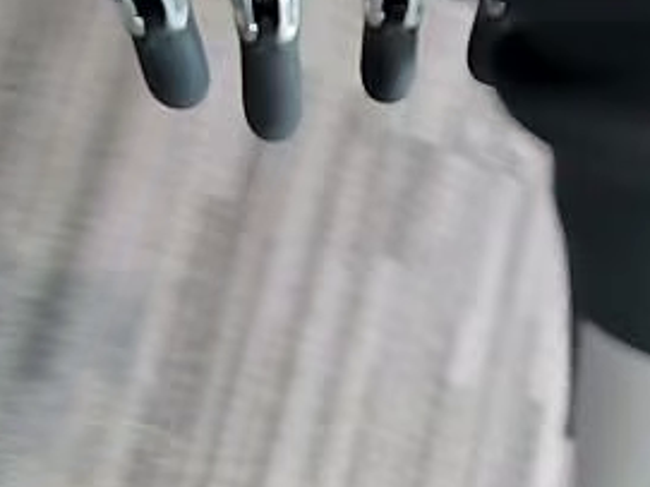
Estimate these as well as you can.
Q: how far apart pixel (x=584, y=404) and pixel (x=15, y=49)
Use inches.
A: The distance is about 23.7 in.
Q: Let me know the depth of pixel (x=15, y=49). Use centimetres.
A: Depth: 58.6 cm.
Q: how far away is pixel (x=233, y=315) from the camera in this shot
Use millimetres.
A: It's roughly 670 mm from the lens.
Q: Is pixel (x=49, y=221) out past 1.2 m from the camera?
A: nope
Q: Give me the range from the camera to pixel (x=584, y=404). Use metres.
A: Roughly 0.075 m from the viewpoint.
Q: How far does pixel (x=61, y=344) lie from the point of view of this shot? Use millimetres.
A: 601 mm or so.
